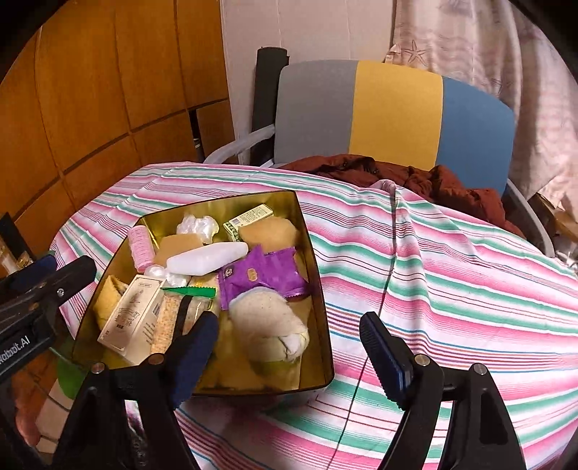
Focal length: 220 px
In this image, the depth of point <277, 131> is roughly 0.977 metres.
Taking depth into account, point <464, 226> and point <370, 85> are 0.731 metres apart.
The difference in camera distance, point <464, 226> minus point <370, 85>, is -0.350 metres.
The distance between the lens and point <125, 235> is 0.378 metres.
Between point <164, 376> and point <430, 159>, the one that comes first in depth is point <164, 376>.
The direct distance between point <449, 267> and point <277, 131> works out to 0.984 metres.
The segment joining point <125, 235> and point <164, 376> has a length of 0.443 metres.
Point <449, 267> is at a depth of 0.267 metres.
